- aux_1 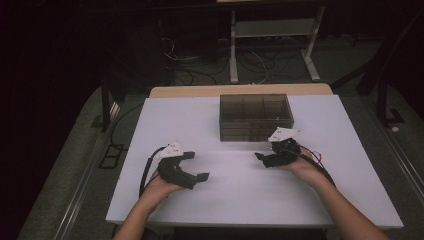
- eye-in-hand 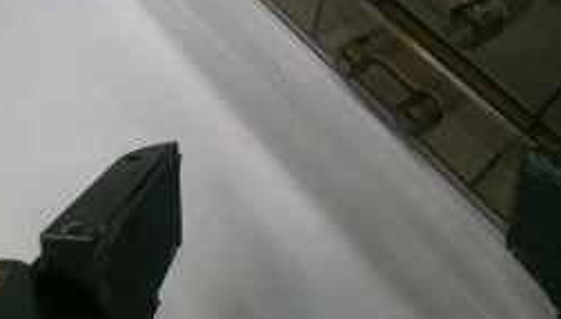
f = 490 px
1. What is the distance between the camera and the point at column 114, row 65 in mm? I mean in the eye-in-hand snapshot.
~155 mm.
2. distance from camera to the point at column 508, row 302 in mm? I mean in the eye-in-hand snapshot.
~127 mm.
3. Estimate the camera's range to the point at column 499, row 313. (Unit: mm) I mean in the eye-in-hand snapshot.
~125 mm.
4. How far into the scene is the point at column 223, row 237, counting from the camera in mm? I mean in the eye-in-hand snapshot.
~130 mm.
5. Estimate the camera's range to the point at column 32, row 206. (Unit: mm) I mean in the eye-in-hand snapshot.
~129 mm.
